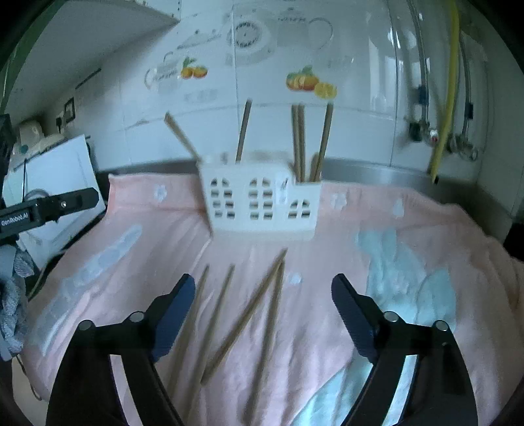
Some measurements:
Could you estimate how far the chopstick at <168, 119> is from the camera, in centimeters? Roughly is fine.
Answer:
23 cm
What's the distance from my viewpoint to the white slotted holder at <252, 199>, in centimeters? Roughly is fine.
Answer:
31 cm
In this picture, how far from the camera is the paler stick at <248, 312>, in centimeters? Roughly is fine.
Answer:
24 cm
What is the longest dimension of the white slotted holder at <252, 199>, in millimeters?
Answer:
187 mm
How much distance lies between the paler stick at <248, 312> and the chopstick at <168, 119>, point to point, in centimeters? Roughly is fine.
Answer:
28 cm
